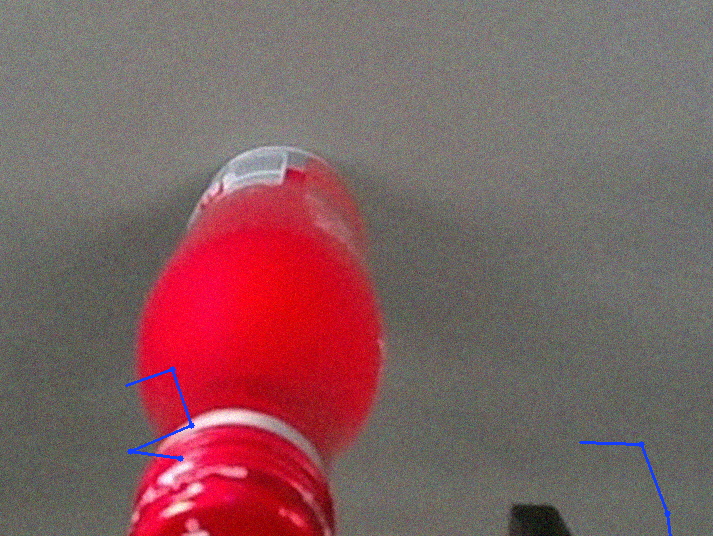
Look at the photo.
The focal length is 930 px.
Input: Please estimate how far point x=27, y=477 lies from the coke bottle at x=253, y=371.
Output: 194 mm
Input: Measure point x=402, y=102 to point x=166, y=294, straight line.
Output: 136 mm
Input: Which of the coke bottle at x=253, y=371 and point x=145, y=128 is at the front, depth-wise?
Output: The coke bottle at x=253, y=371
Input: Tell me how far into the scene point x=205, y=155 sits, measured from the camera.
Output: 284 mm
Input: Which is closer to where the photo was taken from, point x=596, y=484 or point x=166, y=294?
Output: Point x=166, y=294
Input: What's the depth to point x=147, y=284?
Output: 295 mm
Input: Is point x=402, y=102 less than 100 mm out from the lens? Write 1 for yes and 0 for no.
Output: 0
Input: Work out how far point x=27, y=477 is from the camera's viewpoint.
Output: 310 mm
